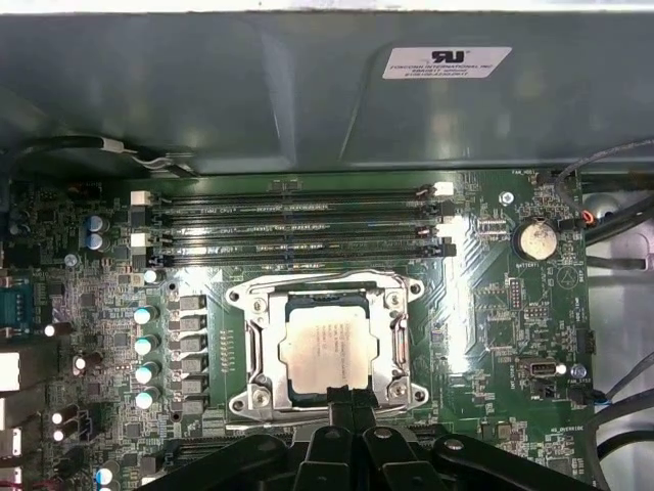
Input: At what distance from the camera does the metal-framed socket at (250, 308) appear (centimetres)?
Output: Approximately 20.8 cm.
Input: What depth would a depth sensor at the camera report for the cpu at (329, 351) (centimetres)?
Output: The cpu at (329, 351) sits about 20.6 cm away.
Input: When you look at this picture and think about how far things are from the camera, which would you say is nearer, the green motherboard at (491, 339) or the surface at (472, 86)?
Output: The surface at (472, 86) sits closer.
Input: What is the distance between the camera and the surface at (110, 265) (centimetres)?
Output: Maybe 21.0 cm.
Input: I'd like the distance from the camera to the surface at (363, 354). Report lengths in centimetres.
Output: Around 20.7 cm.
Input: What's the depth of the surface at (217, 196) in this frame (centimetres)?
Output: It's about 21.3 cm away.
